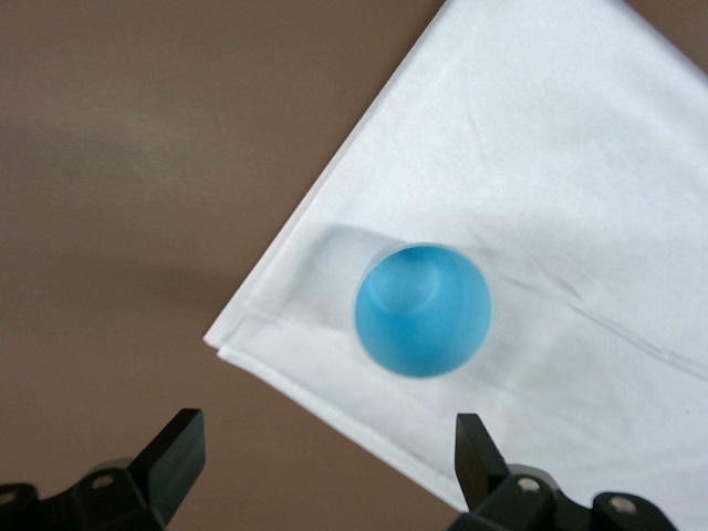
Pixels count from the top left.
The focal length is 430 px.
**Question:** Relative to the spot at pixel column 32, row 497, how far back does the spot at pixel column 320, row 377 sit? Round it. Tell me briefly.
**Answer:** The spot at pixel column 320, row 377 is farther by 22 centimeters.

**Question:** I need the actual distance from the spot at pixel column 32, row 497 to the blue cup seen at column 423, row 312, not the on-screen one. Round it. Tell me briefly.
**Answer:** That's roughly 25 centimeters.

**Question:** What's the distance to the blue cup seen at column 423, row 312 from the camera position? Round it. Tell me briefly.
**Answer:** Its depth is about 31 centimeters.

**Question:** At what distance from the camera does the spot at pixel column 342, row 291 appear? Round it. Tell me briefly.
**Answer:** I'd estimate 31 centimeters.

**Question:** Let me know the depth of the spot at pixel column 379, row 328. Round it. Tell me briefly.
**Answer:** Approximately 30 centimeters.

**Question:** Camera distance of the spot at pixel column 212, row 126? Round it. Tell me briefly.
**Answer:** I'd say 29 centimeters.

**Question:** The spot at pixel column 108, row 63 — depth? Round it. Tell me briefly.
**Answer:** Depth: 28 centimeters.

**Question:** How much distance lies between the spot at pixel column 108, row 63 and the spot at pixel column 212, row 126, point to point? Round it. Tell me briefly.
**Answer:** approx 8 centimeters

